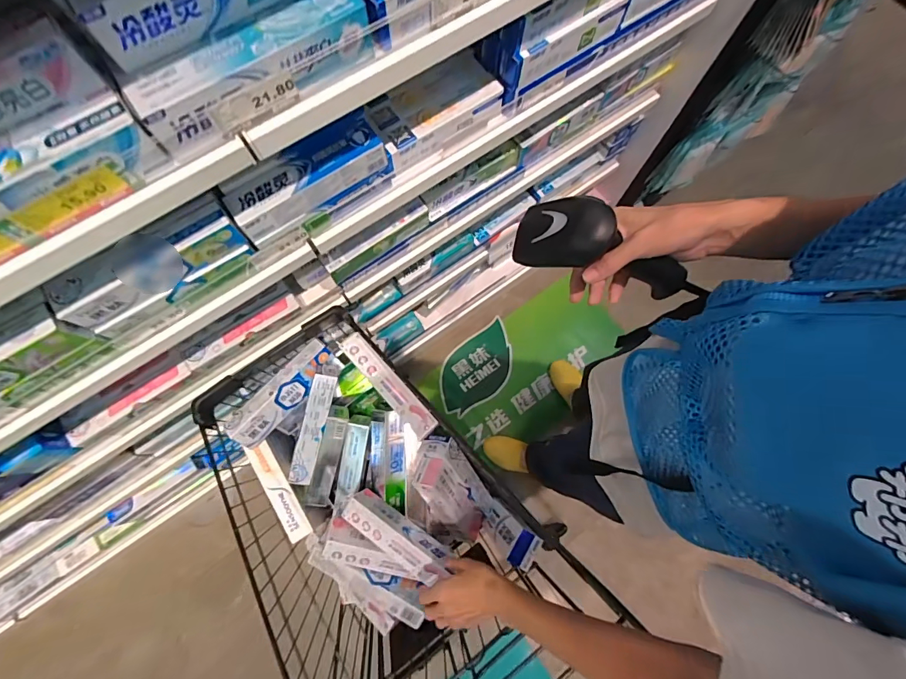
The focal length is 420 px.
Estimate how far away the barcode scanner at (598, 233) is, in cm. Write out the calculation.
Edge pixels: (513, 243), (710, 293)
Real span ≈ 20.0 cm
Apparent span = √((710 − 513)² + (293 − 243)²) = 203 px
Distance = focal length × real span ÷ apparent span = 420 × 20.0 ÷ 203 = 41.4 cm
